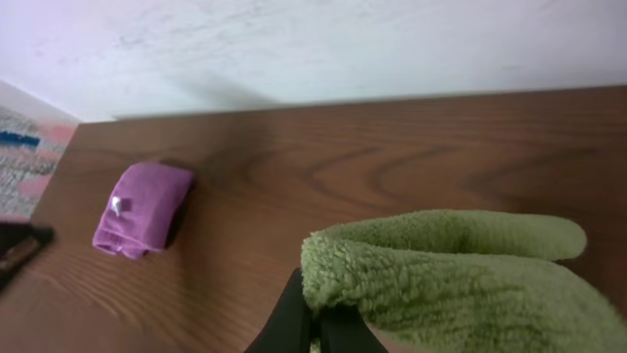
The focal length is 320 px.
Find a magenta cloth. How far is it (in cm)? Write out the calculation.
Location: (151, 187)
Edges: (124, 253), (161, 164)
Size in pixels = sqrt((161 - 124)^2 + (253 - 164)^2) = 96 px
Real size ≈ 14.8 cm
Distance = focal length * real size / size in pixels = 320 * 14.8 / 96 = 49.3 cm
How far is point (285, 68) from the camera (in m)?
0.428
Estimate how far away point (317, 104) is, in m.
0.455
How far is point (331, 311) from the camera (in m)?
0.066
